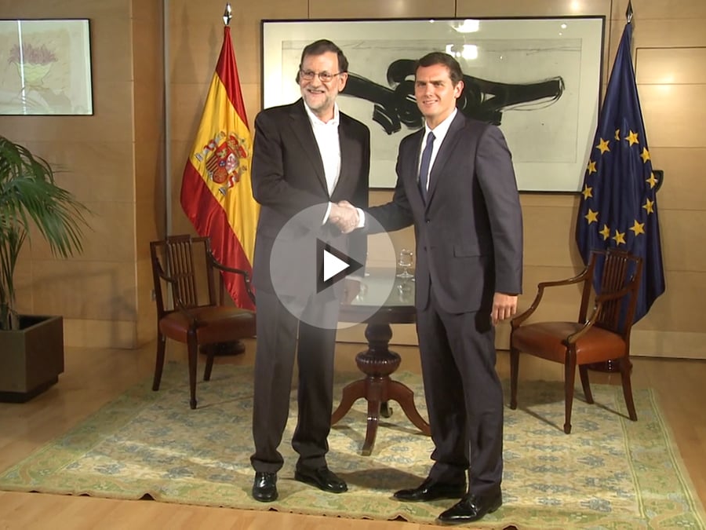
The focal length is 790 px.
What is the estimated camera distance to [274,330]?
2.91 m

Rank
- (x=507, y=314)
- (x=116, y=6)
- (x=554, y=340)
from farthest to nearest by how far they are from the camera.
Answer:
1. (x=116, y=6)
2. (x=554, y=340)
3. (x=507, y=314)

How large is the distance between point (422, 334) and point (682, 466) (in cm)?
141

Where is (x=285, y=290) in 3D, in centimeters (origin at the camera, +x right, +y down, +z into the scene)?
(-25, 9, 291)

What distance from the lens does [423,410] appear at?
164 inches

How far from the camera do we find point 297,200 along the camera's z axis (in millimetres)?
2853

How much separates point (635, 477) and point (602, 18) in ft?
9.91

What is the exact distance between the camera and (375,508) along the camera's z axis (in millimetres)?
2939

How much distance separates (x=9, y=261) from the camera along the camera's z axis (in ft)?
13.8

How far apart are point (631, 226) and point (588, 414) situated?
1.44 meters

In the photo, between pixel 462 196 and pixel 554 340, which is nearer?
pixel 462 196

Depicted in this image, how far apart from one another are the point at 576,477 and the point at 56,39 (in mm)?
4082

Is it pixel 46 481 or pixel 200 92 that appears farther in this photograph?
pixel 200 92

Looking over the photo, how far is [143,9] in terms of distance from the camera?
5.20 meters

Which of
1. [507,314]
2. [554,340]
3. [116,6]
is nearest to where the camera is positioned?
[507,314]

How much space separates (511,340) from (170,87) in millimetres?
2987

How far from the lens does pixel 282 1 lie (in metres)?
5.35

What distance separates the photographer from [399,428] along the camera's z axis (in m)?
3.87

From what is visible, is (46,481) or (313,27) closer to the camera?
(46,481)

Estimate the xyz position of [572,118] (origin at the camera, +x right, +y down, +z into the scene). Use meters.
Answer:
(1.42, -0.95, 5.18)

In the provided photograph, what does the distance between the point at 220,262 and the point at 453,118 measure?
284 centimetres

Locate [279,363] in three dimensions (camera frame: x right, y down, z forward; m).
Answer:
(-0.27, 0.36, 2.92)

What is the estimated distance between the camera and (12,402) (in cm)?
411
